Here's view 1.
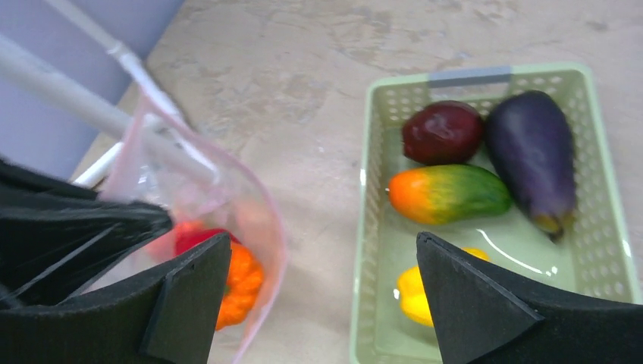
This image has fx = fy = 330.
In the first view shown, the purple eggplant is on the right.
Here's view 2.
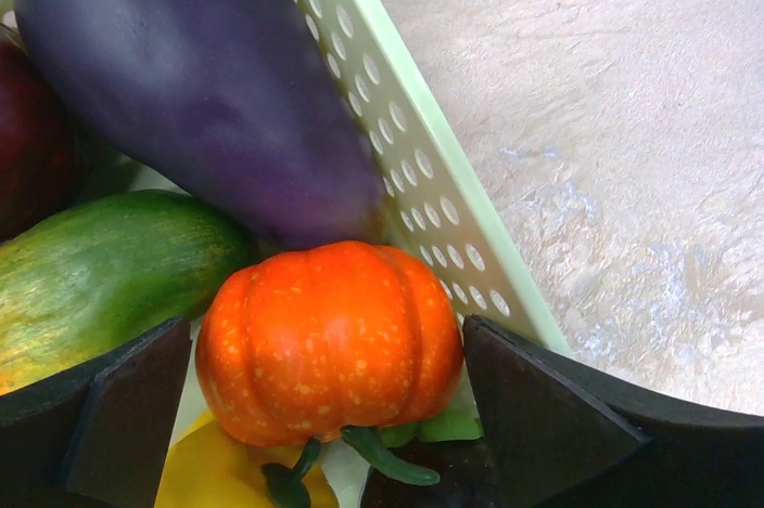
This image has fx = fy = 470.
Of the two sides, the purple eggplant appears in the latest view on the left.
